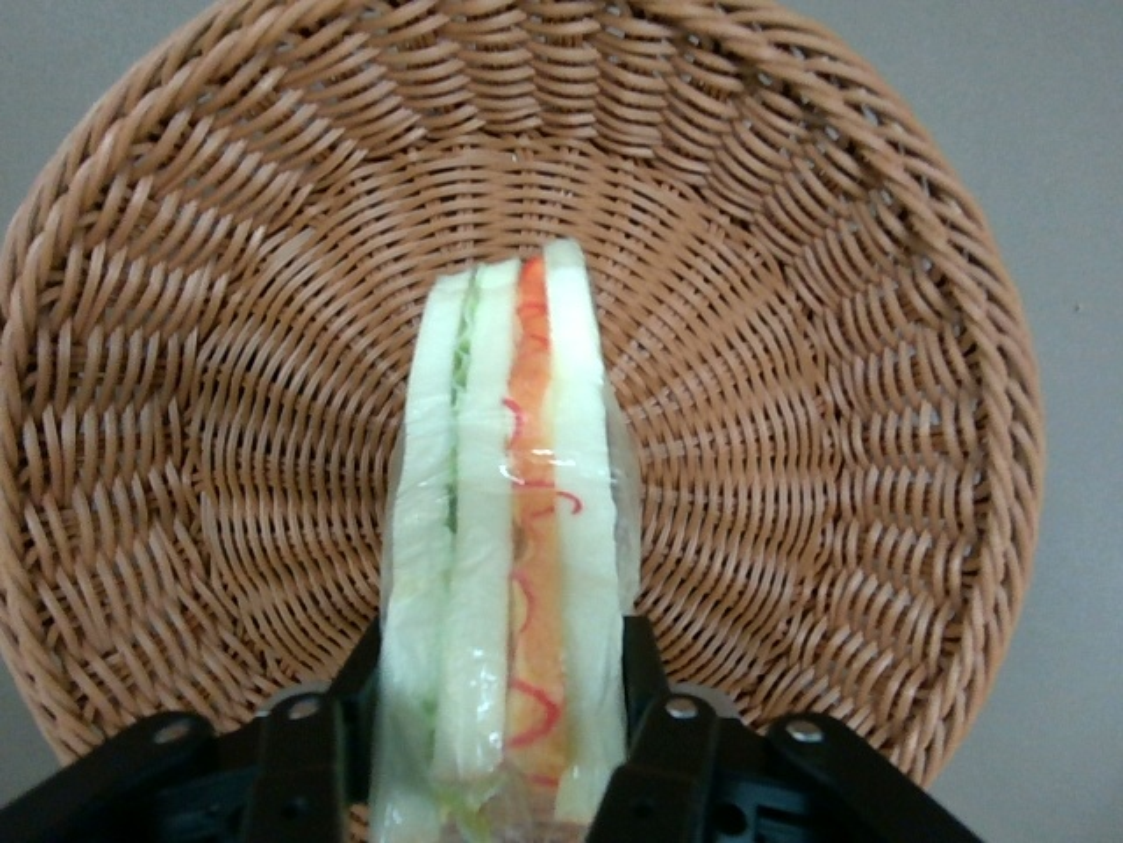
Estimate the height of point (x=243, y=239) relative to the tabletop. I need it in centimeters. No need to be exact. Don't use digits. Two centimetres
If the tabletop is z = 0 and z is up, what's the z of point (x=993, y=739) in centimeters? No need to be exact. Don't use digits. Zero centimetres
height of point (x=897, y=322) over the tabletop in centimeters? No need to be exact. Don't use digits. Four centimetres
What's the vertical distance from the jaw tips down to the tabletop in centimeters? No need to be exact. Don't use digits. Eight centimetres
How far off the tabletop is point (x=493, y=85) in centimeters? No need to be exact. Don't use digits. Three centimetres
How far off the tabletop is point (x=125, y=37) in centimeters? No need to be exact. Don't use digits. Zero centimetres
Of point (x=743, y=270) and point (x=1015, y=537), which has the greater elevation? Point (x=1015, y=537)
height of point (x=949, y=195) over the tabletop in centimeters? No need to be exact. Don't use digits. Six centimetres
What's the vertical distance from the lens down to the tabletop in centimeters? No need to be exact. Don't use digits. Twenty-four centimetres
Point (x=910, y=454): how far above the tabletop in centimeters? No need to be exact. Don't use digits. Four centimetres
